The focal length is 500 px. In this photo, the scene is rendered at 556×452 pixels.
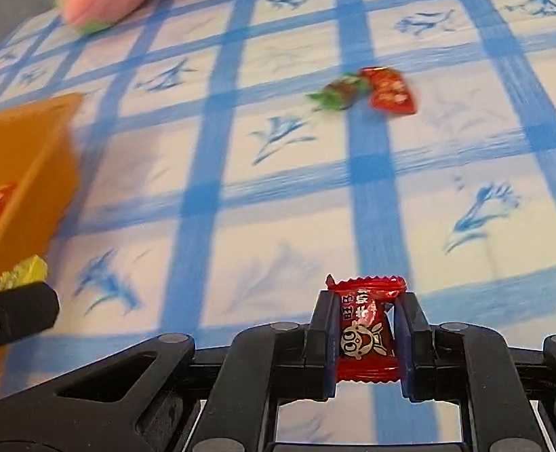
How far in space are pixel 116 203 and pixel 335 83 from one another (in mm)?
187

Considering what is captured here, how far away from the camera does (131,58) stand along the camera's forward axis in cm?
52.5

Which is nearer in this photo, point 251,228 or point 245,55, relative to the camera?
point 251,228

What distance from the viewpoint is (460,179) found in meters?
0.286

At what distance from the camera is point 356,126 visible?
0.346 meters

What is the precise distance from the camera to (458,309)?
0.235 metres

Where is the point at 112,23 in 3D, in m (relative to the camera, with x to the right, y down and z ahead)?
(-0.225, -0.256, 0.603)

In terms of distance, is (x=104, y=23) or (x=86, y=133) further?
(x=104, y=23)

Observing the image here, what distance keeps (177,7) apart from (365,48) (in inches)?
11.92

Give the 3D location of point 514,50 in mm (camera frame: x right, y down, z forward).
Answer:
(184, -138, 350)

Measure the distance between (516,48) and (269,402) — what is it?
14.69 inches

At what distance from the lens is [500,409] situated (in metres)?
0.064

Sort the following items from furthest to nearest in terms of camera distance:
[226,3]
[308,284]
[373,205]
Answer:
[226,3] > [373,205] > [308,284]

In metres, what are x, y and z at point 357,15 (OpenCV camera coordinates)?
(0.071, -0.198, 0.444)

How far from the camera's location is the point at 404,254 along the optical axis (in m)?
0.267

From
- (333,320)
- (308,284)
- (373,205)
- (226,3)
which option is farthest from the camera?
(226,3)

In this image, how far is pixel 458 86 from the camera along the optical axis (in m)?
0.341

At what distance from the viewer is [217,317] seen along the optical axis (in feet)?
0.908

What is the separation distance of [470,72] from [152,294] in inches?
10.80

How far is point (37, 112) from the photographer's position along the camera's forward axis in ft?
1.232

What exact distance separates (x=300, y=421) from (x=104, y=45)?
52.0cm

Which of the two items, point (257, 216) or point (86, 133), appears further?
point (86, 133)

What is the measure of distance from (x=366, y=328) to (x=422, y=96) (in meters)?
0.260
